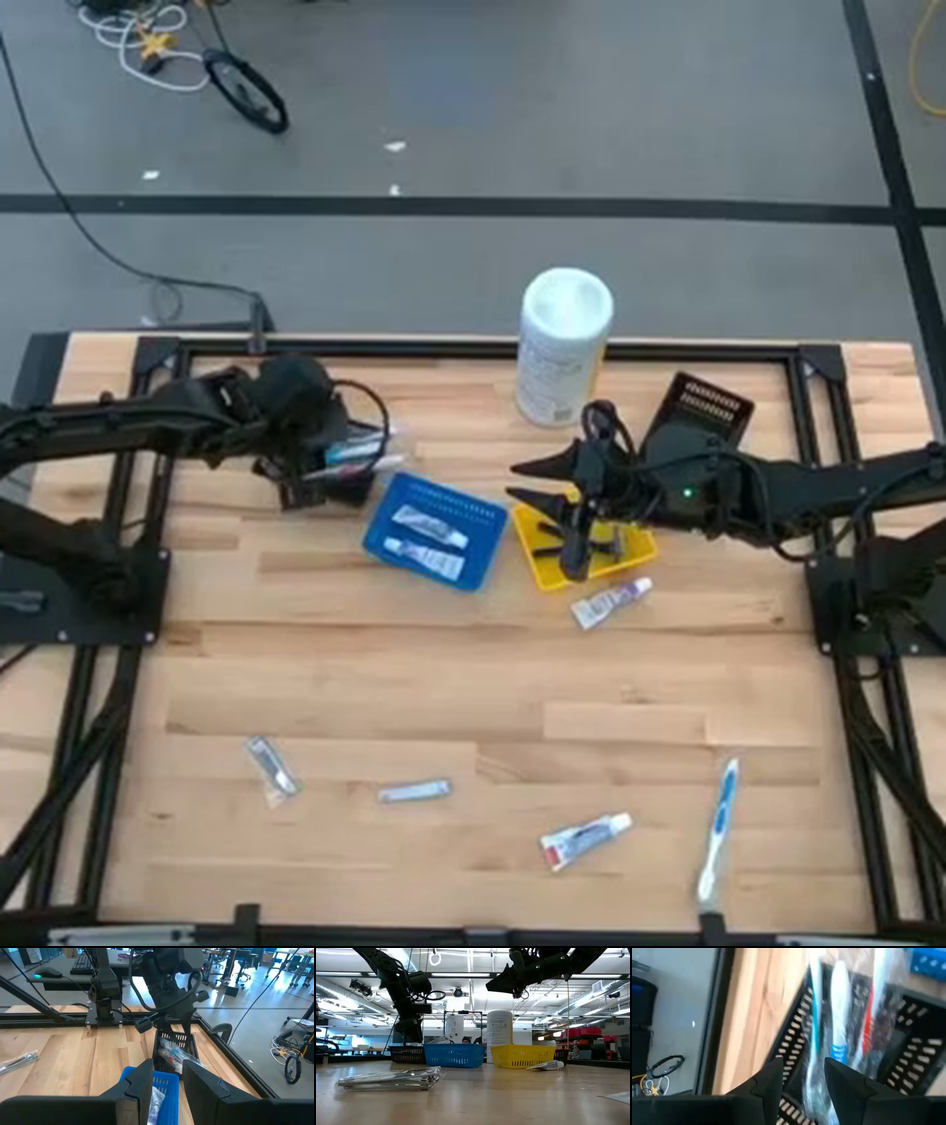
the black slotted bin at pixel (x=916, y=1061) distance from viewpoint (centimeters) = 12.0
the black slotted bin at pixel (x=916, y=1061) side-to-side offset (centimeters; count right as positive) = +8.6
